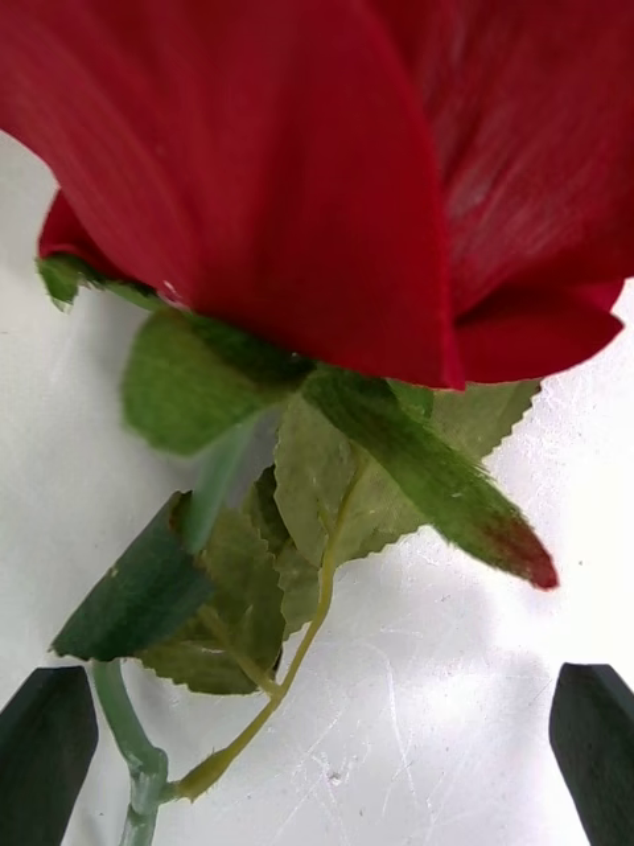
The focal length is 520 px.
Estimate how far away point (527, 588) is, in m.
0.11
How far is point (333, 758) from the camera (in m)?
0.12
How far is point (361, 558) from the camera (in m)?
0.11
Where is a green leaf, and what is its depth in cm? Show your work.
Location: (241, 636)
Edges: (192, 689), (269, 554)
Size in pixels = √((269 − 192)² + (689 − 554)²) = 155 px
Actual size ≈ 2.7 cm
Depth = focal length × actual size / size in pixels = 520 × 2.7 / 155 = 9.1 cm
